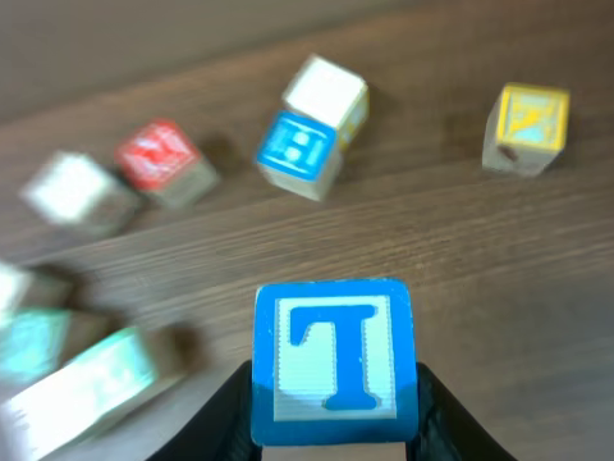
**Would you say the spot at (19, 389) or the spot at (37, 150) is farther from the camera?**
The spot at (37, 150)

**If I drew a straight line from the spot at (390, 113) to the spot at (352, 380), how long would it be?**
About 190 mm

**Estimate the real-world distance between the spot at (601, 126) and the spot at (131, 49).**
About 289 mm

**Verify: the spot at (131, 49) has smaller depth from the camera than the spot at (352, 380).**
No

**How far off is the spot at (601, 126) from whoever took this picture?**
About 216 mm

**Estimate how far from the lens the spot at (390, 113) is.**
About 238 mm

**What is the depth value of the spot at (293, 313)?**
About 85 mm

